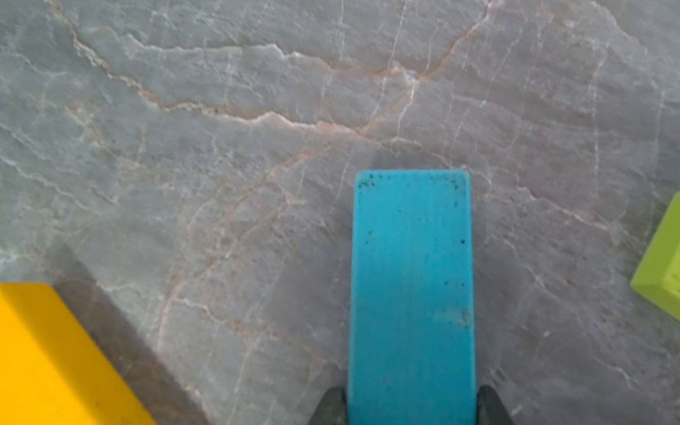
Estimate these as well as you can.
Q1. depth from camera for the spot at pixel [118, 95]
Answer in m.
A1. 0.137 m

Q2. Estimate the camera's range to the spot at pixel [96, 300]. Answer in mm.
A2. 125 mm

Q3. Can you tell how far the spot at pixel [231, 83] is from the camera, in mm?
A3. 129 mm

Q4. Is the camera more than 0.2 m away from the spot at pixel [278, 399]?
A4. no

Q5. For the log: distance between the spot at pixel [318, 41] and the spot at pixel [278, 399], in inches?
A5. 3.9 in

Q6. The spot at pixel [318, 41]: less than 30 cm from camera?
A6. yes

